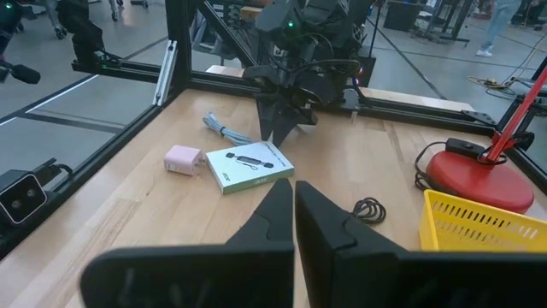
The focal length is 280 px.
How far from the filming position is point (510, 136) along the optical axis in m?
0.419

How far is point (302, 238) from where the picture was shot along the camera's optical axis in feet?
0.290

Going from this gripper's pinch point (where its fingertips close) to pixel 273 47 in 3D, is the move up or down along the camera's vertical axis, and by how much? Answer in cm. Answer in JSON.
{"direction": "up", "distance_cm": 19.8}

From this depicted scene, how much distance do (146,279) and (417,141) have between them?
628 millimetres

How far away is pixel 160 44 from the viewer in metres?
3.345

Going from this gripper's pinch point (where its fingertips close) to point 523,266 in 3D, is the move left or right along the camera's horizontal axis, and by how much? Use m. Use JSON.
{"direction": "right", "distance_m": 0.022}

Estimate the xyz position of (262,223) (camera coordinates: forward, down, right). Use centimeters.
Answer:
(7.0, 1.8, -0.3)

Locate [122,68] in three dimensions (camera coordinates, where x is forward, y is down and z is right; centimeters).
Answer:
(68.6, -21.3, -37.3)

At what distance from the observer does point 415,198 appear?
429 mm

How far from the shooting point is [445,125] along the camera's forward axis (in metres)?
0.631

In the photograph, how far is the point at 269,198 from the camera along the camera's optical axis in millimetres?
86

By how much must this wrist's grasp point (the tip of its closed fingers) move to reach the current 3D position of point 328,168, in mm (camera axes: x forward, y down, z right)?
(356, 7, 83)

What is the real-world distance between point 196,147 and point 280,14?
0.832 ft

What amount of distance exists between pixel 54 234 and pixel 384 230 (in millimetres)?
397

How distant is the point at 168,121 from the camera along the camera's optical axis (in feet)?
1.758

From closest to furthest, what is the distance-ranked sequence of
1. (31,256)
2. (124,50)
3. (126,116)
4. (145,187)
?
(31,256)
(145,187)
(126,116)
(124,50)

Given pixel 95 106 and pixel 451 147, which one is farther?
pixel 95 106

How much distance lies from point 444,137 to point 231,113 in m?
0.464

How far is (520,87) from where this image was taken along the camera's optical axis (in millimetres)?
3202

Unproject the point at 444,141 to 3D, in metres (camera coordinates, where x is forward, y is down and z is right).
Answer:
(0.586, -0.026, 0.364)

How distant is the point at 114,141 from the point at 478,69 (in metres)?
5.104

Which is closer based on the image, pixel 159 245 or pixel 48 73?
pixel 159 245

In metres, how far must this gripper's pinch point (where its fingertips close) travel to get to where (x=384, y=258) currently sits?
0.070

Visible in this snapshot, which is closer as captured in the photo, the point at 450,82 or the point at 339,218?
the point at 339,218

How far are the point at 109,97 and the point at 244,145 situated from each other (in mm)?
2450

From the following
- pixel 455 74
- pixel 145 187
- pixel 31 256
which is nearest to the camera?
pixel 31 256

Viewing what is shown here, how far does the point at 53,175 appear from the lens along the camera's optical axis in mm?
349
